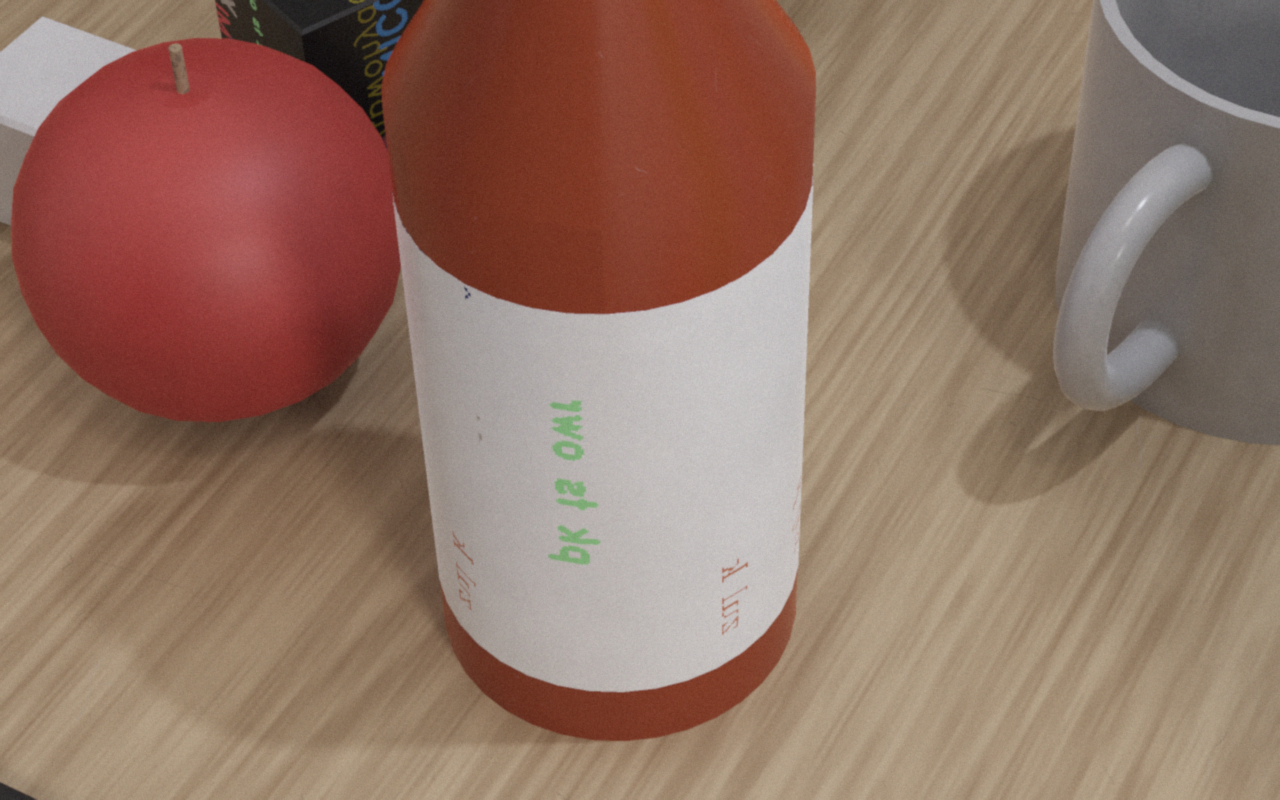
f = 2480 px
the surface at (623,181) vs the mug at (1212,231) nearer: surface at (623,181)
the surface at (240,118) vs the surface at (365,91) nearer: surface at (240,118)
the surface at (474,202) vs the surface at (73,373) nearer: surface at (474,202)
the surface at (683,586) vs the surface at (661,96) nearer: surface at (661,96)
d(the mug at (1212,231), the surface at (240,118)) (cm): 18.7
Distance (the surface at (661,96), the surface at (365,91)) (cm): 20.4
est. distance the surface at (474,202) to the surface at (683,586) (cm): 9.1
